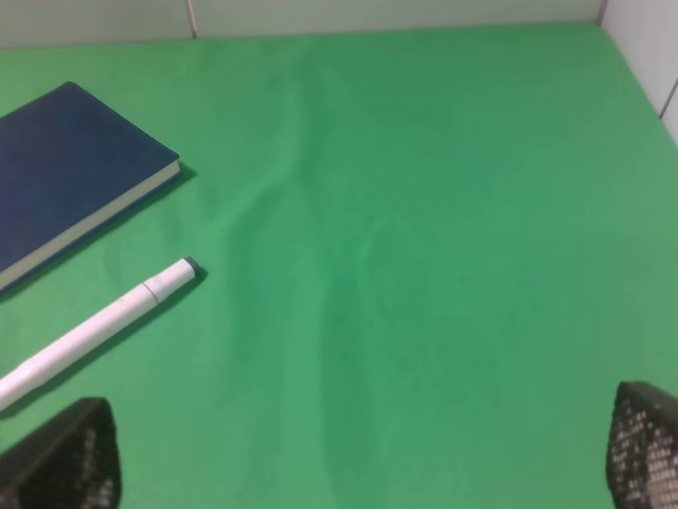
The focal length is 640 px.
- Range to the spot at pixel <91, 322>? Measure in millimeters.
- 408 millimeters.
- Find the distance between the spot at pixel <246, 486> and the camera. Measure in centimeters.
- 34.9 centimeters.
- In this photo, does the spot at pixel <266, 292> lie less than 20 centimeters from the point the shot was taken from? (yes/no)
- No.
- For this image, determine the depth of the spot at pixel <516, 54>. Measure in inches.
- 24.2 inches.
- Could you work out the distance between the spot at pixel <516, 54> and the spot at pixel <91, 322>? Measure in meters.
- 0.454 meters.
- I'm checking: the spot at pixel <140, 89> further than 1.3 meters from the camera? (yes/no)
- No.
